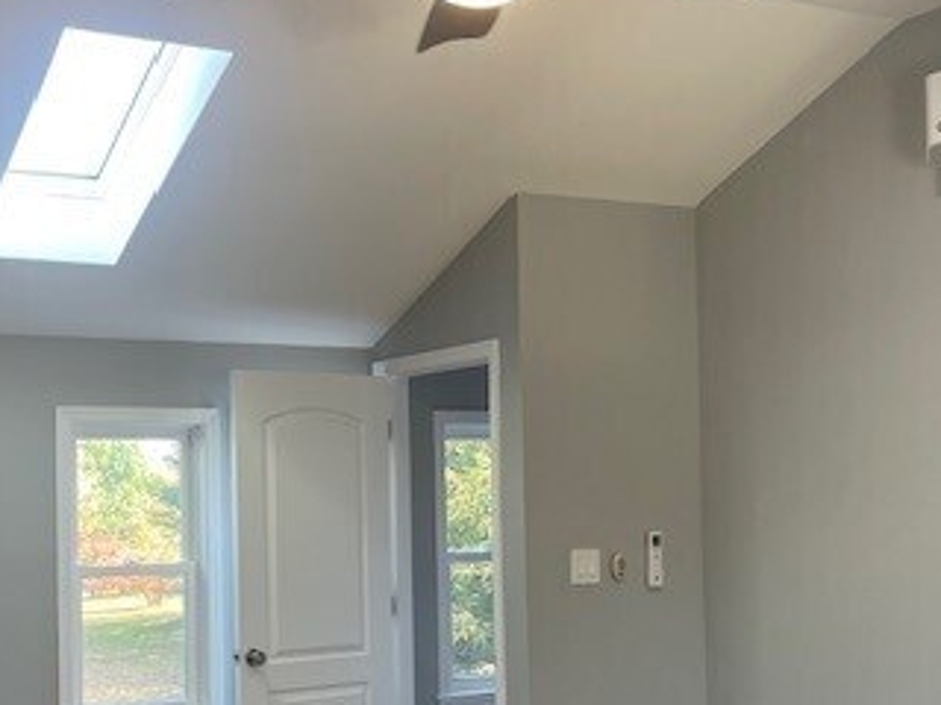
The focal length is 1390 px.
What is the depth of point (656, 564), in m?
5.172
